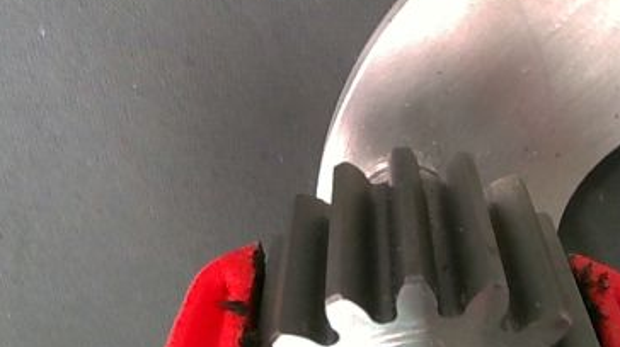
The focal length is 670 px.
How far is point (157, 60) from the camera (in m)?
0.111
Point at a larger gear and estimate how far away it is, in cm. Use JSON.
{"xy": [430, 344], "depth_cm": 7.4}
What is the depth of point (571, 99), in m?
0.110
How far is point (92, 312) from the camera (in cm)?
13.4
